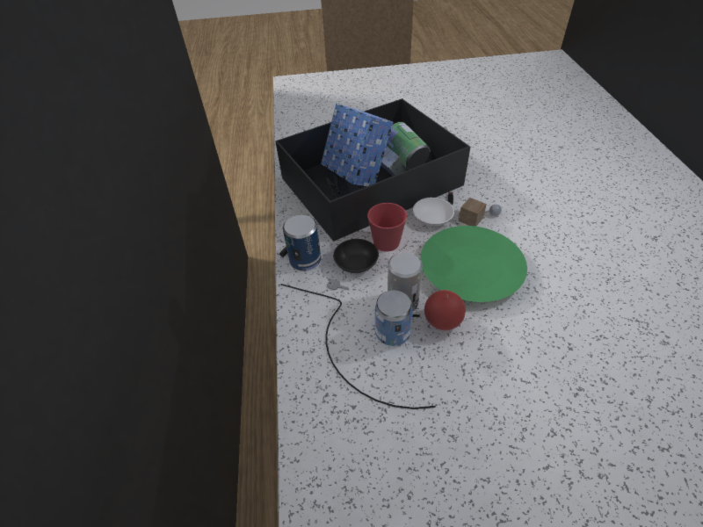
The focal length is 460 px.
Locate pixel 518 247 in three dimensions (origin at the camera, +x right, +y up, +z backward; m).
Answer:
(0.375, 0.037, -1.034)

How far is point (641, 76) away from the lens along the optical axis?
137.6cm

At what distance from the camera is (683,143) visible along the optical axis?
125.2cm

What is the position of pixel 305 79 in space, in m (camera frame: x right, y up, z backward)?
(-0.170, 0.680, -1.696)

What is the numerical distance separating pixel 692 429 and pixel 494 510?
1.216 ft

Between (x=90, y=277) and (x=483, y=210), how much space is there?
846 mm

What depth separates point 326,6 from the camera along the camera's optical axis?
230.4cm

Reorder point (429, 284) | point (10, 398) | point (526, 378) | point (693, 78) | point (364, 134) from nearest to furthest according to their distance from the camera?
point (10, 398) < point (526, 378) < point (429, 284) < point (364, 134) < point (693, 78)

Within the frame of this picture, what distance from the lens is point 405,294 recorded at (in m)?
0.86

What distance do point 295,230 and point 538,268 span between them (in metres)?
0.54

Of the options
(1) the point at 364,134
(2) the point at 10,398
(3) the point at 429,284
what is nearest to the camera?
(2) the point at 10,398

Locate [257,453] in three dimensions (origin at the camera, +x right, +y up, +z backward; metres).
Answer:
(-0.347, -0.705, -1.702)

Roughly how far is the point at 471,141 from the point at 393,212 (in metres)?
0.47

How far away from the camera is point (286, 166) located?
119.6 cm

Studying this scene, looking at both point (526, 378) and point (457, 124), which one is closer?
point (526, 378)

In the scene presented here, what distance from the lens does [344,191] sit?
122.8 cm

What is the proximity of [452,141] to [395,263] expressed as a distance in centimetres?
47.8

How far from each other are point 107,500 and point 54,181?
52.4 centimetres

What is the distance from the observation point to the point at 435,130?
123.8cm

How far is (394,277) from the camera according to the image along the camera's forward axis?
873 mm

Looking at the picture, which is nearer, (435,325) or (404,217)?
(435,325)

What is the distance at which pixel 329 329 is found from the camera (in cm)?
92.9

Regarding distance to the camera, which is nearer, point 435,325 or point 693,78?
point 435,325
